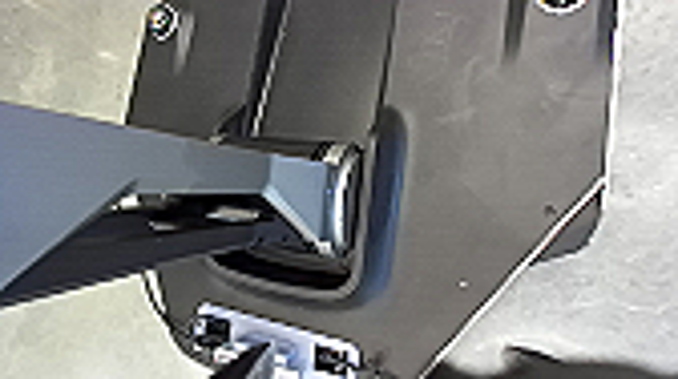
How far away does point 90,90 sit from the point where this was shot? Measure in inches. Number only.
39.4
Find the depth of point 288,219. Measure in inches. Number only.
11.8
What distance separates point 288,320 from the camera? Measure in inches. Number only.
16.9
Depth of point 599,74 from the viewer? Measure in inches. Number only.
13.8
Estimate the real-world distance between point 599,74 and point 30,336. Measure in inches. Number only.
57.5
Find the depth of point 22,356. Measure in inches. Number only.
42.0
